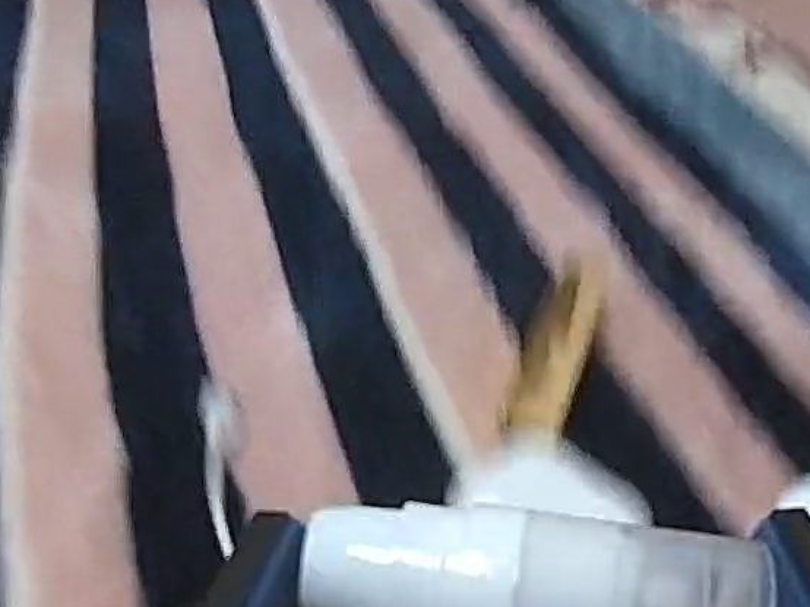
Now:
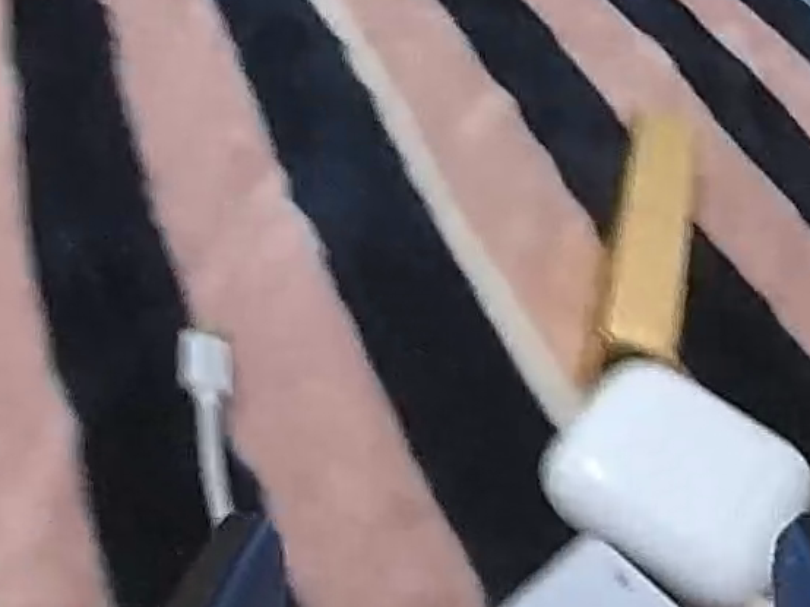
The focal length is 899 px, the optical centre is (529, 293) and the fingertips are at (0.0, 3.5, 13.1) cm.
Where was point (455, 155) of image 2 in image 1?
[418, 286]
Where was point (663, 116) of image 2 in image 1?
[589, 266]
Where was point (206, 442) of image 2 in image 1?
[213, 475]
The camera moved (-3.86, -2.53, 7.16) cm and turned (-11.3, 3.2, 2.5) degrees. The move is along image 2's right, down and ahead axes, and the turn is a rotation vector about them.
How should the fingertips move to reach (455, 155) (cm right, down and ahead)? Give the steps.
Same point in image 1: (418, 286)
Lens distortion: small
Without the rotation = (418, 286) rotated by (11.3, -3.2, -2.5) degrees = (359, 111)
Parallax in x = 359 - 455 = -96 px
Pixels from centre = 359 - 529 = -170 px
Depth = (focal length * move right - pixels from centre * move ahead) / parallax = (899 * (-3.86) - (-170) * 7.16) / (-96) = (-3470.14 - (-1217.2)) / (-96) = -2252.94 / (-96) = 23.5 cm
Right of the camera = (x - centre x) * depth / focal length = (455 - 529) * 23.5 / 899 = -1.9 cm
Down from the camera = (y - centre y) * depth / focal length = (155 - 293) * 23.5 / 899 = -3.6 cm
Offset = (right, down, depth) - fingertips = (-1.9, -3.6, 23.5) - (0.0, 3.5, 13.1) = (-1.9, -7.1, 10.4) cm
Between the fingers? no
